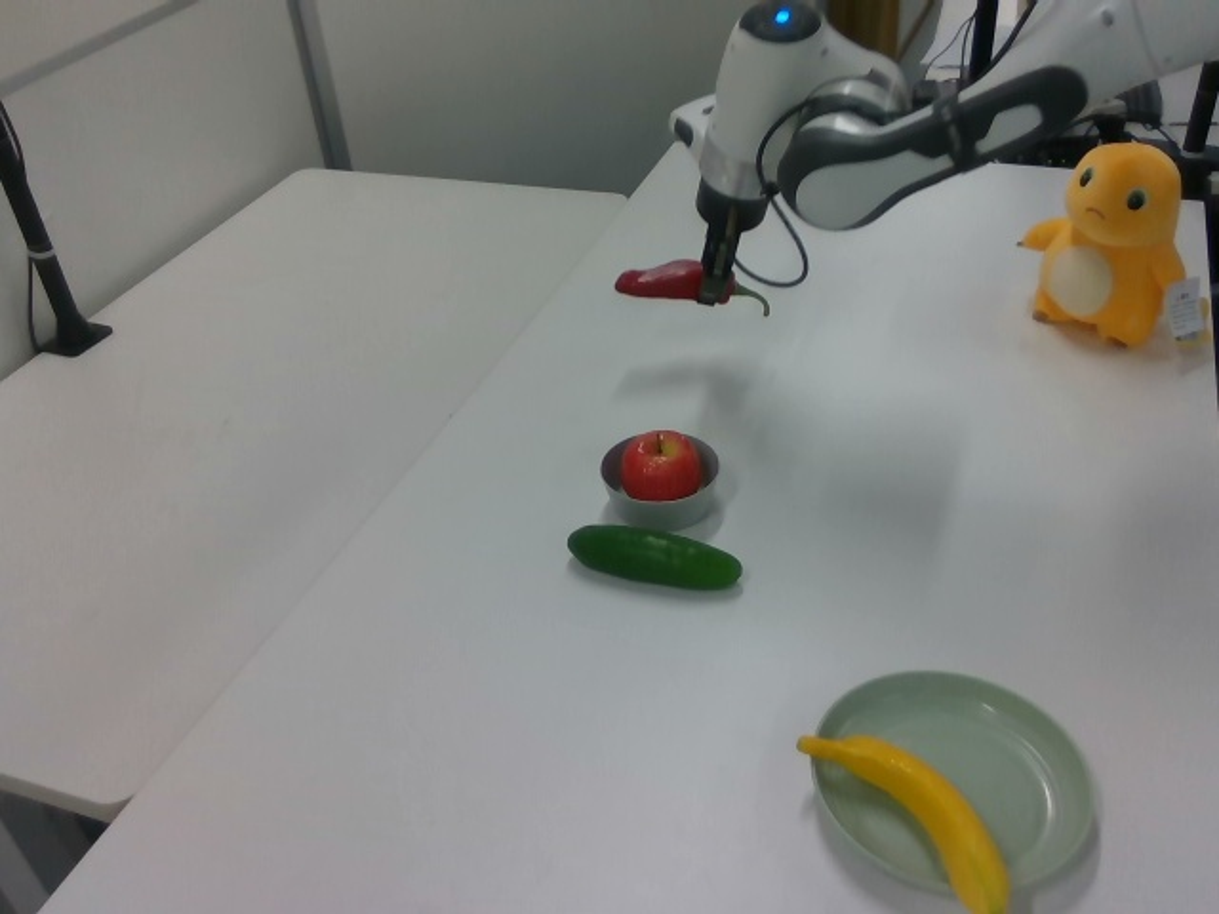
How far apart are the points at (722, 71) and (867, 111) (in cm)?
14.0
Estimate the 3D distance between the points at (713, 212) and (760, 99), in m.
0.16
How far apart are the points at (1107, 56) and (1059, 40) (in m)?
0.04
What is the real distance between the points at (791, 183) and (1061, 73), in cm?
23.2
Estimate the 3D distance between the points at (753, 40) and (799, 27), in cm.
4.2
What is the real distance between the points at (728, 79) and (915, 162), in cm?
19.4
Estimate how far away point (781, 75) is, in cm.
102.7
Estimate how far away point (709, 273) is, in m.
1.21
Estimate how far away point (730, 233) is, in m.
1.20
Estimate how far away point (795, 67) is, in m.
1.02
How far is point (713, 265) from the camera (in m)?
1.21
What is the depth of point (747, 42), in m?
1.02
